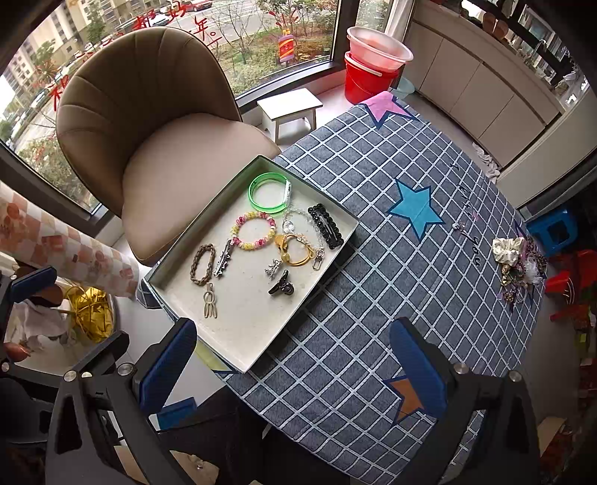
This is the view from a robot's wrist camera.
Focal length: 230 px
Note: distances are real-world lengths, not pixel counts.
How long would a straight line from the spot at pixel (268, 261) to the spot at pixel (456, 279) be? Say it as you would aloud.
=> Thirty-six centimetres
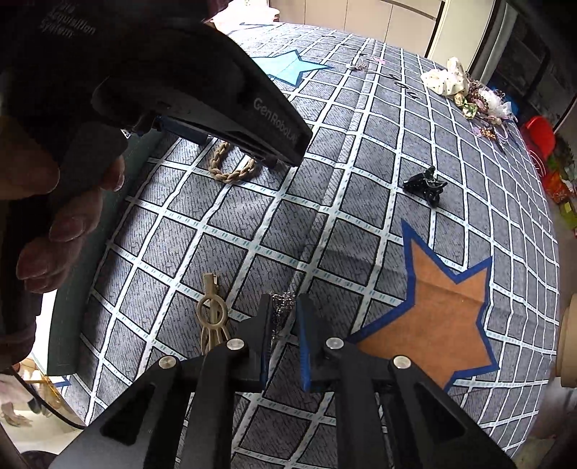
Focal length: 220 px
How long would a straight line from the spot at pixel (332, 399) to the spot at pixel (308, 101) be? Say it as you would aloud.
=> Twenty-four centimetres
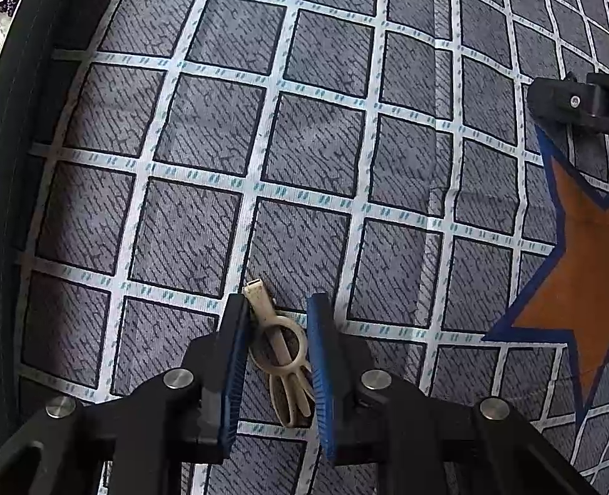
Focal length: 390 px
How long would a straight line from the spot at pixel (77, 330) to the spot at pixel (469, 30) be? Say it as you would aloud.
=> Twenty-two centimetres
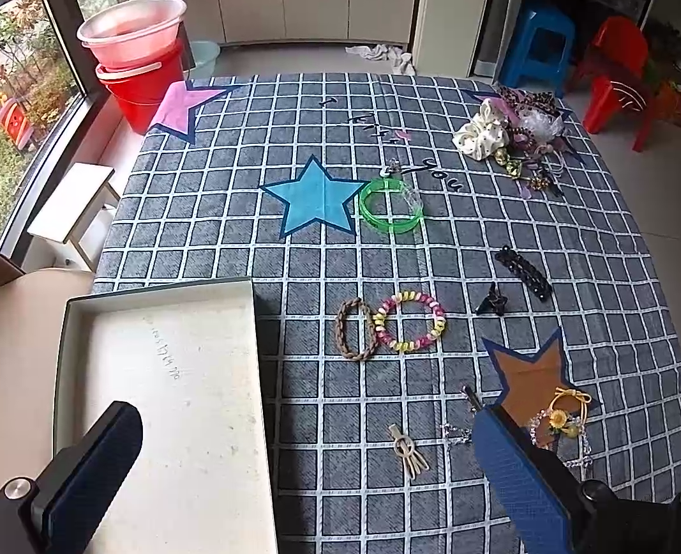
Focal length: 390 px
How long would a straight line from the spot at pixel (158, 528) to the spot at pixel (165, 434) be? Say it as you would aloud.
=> Nine centimetres
